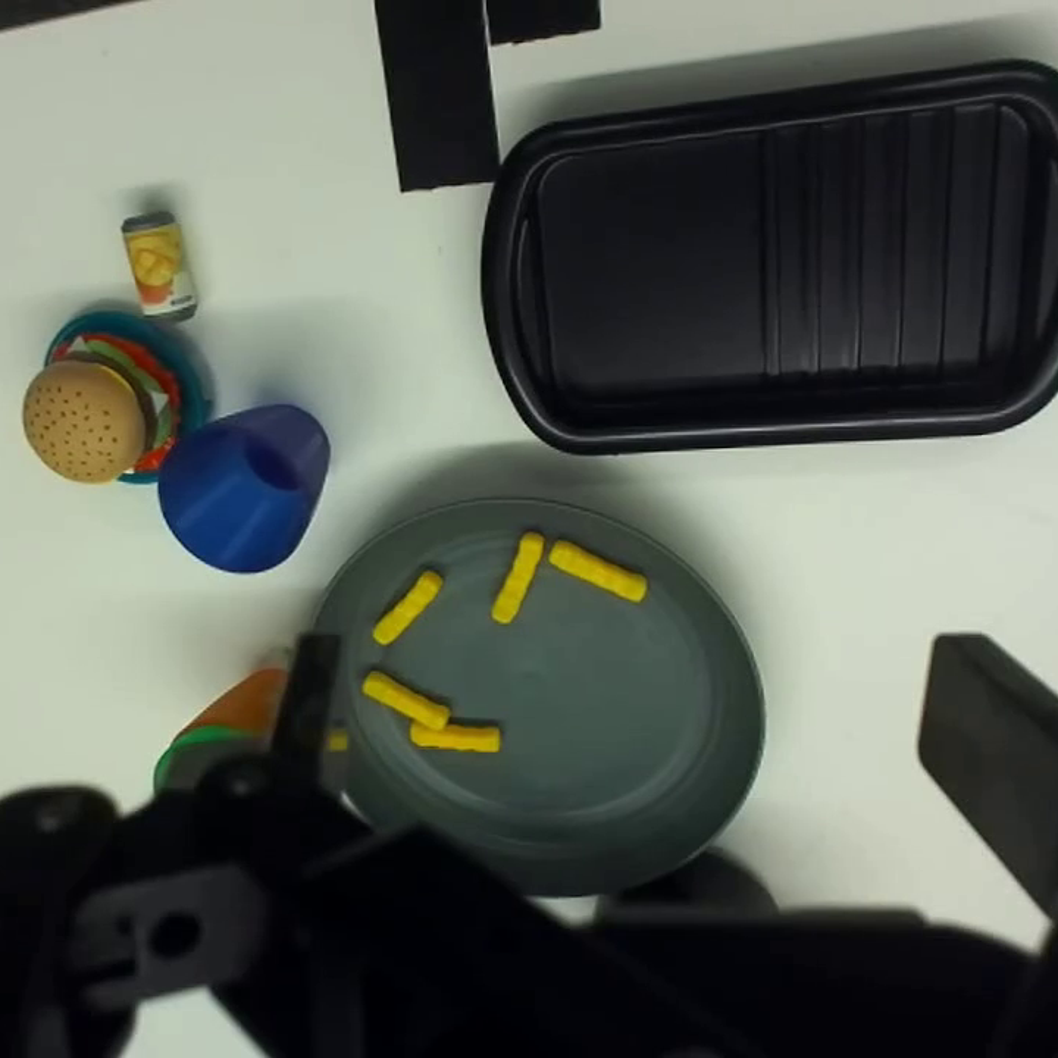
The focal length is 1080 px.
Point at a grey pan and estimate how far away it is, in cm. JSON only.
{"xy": [616, 685], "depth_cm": 59.4}
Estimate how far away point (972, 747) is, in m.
0.146
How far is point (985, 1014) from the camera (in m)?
0.085
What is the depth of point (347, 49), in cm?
50.4
